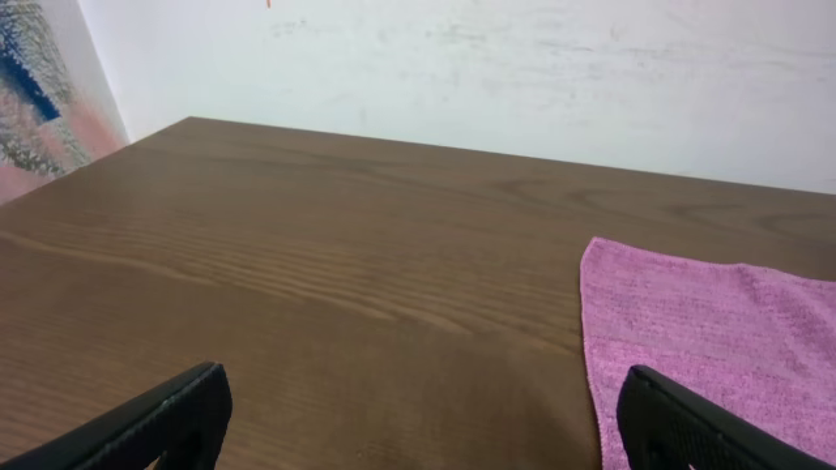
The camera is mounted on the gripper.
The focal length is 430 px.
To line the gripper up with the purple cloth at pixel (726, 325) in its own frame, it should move 24.6 cm to the right and 14.1 cm down.
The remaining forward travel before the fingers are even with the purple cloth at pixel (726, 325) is 20.1 cm.
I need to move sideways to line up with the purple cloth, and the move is 24.6 cm to the right.
